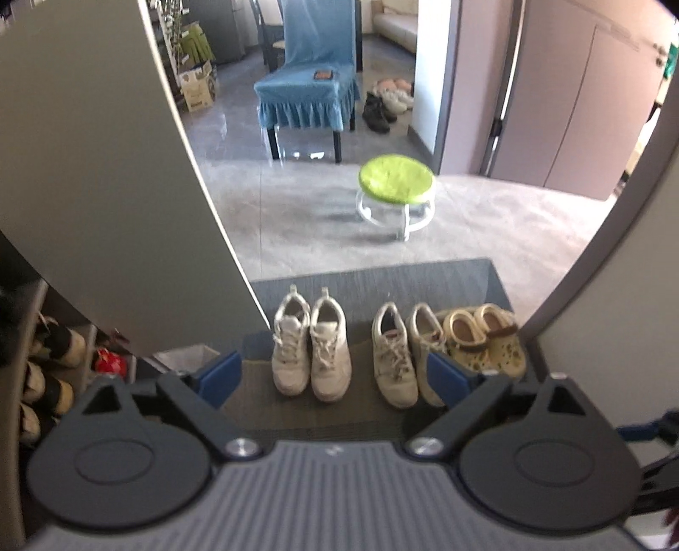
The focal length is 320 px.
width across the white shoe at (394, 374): 3.7 inches
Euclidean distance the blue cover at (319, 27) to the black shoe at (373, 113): 24.1 inches
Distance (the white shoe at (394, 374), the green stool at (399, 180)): 25.6 inches
